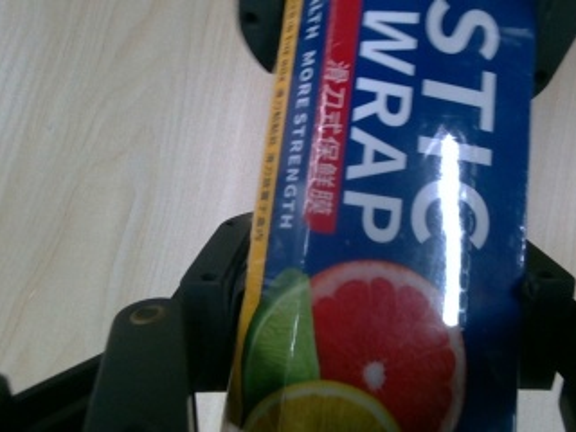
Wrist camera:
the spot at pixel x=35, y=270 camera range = 195 mm
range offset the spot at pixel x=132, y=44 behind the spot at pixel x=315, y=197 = 139 mm
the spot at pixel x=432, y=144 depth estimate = 58 mm
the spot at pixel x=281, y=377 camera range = 65 mm
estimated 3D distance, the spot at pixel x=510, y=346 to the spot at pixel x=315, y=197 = 43 mm
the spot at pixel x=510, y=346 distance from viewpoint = 65 mm
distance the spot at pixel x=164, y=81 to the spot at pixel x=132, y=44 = 26 mm
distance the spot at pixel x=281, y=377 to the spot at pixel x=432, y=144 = 45 mm
